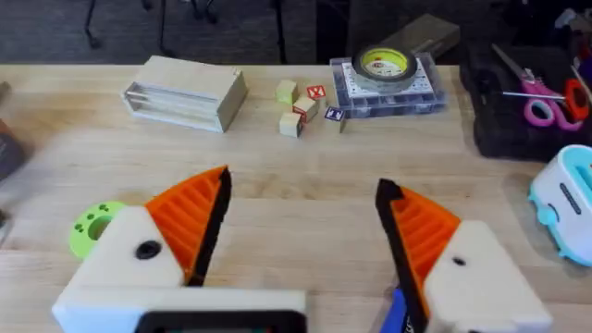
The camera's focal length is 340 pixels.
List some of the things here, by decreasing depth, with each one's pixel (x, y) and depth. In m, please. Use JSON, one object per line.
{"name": "brown cardboard box", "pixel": [434, 35], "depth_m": 2.030}
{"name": "wooden toy block", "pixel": [287, 91], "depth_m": 0.607}
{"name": "wooden toy block", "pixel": [317, 92], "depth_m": 0.597}
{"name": "wooden box", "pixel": [197, 95], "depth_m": 0.577}
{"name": "wooden toy block", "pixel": [307, 107], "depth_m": 0.576}
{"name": "clear plastic organizer box", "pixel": [434, 99], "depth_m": 0.575}
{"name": "black tape roll", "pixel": [407, 76], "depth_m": 0.571}
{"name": "wooden toy block", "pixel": [334, 117], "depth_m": 0.561}
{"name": "wooden toy block", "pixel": [290, 124], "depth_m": 0.556}
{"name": "pink scissors", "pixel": [530, 85], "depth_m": 0.530}
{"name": "black plastic case", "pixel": [501, 129], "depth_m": 0.496}
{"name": "green paw print ring", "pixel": [88, 228], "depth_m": 0.467}

